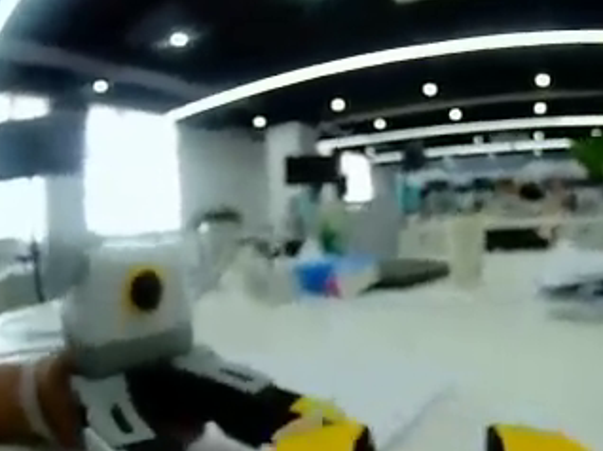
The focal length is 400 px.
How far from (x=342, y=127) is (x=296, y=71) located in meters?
1.487

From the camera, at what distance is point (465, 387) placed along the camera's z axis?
0.952 feet

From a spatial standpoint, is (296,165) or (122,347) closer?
(122,347)

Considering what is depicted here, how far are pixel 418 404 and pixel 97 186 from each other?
16.409 feet

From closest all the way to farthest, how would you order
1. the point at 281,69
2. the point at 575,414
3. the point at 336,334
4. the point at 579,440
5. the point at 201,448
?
1. the point at 579,440
2. the point at 575,414
3. the point at 201,448
4. the point at 336,334
5. the point at 281,69

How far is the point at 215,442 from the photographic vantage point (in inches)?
10.09

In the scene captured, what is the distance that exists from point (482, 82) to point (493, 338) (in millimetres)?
5526

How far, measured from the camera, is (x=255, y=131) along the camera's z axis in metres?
6.722

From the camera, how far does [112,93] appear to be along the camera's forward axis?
4693 millimetres

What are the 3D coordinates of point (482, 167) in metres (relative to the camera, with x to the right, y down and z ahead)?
(2.374, -0.801, 4.944)

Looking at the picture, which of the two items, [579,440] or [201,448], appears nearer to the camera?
[579,440]

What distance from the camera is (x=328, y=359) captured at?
40.7 centimetres

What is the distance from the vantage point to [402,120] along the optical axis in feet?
18.107

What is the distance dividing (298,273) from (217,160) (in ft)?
18.343

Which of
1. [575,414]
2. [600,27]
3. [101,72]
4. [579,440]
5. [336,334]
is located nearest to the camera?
[579,440]

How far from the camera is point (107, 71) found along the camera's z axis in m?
4.034

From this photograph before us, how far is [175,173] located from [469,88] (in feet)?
14.007

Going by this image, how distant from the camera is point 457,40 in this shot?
369.2 centimetres

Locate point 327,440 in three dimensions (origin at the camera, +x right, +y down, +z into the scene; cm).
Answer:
(0.4, 5.4, 9.2)

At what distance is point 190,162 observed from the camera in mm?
5729

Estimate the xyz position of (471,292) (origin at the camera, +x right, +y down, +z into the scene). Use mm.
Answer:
(282, 114, 627)

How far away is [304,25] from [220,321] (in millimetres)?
3777

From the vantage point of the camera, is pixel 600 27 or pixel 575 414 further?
pixel 600 27
